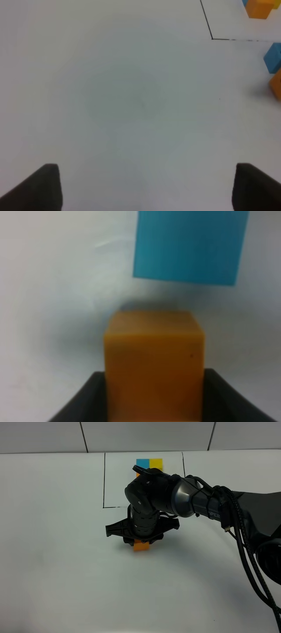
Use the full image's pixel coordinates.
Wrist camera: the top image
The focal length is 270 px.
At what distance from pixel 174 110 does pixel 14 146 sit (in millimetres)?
231

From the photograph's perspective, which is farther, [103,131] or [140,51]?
[140,51]

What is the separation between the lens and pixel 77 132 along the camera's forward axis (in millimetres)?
378

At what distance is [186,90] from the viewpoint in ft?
1.45

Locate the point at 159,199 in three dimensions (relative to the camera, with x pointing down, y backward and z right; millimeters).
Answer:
(117, -339, 21)

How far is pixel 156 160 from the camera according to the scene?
368 mm

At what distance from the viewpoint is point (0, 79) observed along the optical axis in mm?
412

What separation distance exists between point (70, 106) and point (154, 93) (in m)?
0.13

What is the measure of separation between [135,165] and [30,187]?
270mm

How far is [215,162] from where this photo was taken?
0.38 metres

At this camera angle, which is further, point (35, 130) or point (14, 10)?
point (14, 10)

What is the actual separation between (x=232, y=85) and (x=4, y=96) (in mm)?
361

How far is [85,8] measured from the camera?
522 mm

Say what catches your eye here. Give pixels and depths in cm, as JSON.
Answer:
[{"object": "blue cube", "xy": [273, 57], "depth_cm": 47.2}]

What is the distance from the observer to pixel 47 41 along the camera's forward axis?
1.525 feet

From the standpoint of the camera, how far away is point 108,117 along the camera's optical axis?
39.7 cm

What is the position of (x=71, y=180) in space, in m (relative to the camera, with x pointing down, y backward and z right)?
(0.093, -0.340, -0.091)

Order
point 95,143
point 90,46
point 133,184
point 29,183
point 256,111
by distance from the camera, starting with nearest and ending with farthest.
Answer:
point 29,183 → point 133,184 → point 95,143 → point 256,111 → point 90,46
